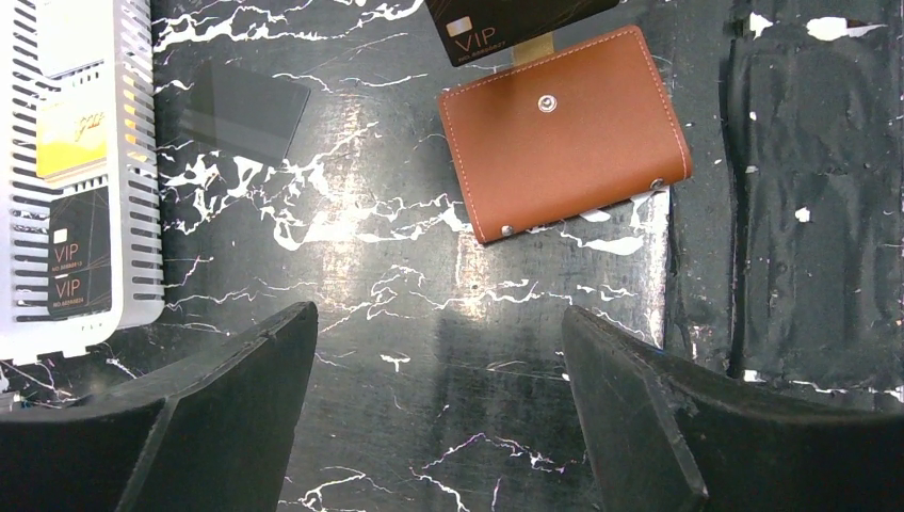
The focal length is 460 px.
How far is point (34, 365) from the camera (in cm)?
30.8
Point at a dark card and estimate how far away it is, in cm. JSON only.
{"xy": [481, 26], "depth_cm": 20.9}
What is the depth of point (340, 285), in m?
0.260
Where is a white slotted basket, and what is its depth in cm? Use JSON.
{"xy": [32, 335], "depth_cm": 27.8}
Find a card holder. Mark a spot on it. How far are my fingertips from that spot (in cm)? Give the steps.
Where the fingertips would meet: at (436, 315), depth ≈ 14.9 cm
Card holder: at (563, 127), depth ≈ 22.2 cm
Forward = object depth − fingertip depth = 22.2 − 14.9 = 7.3 cm
Right of the fingertips ≈ 6.0 cm
Down from the fingertips ≈ -8.2 cm
Total distance = √(forward² + right² + down²) = √(7.3² + 6.0² + (-8.2)²) = 12.5 cm
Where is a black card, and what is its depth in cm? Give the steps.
Position in the image: (80, 296)
Opposite edges: (79, 193), (79, 315)
Size in pixels = 315 − 193 = 122 px
Real size ≈ 8.2 cm
Distance = focal length × real size / size in pixels = 460 × 8.2 / 122 = 30.9 cm
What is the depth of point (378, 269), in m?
0.255
